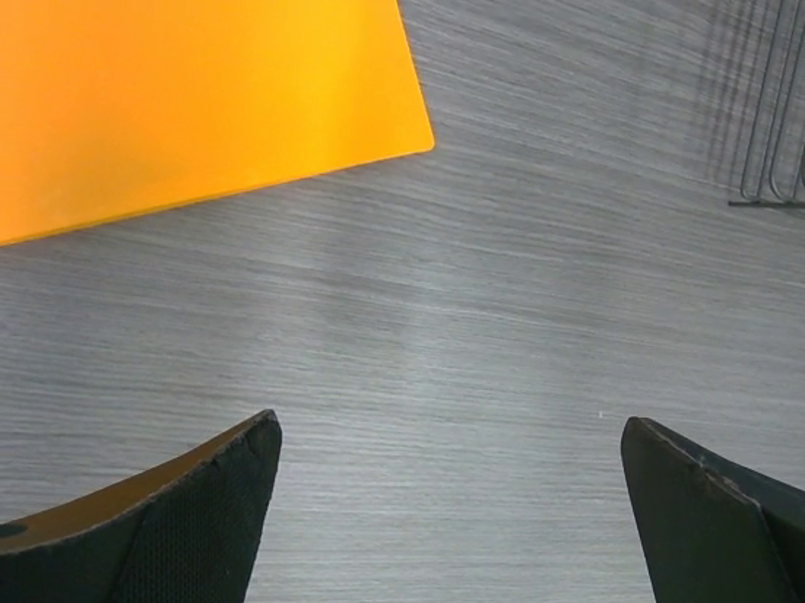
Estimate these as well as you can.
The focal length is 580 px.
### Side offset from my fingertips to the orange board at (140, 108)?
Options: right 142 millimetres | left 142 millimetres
left 142 millimetres

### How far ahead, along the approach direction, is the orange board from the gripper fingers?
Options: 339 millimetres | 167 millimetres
167 millimetres

